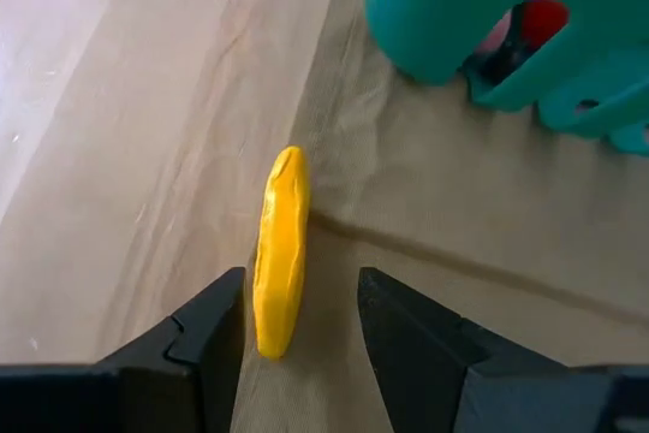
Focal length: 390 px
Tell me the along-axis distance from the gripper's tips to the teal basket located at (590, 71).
0.020 m
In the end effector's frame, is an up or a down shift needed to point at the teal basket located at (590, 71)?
up
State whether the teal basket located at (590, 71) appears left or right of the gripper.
right
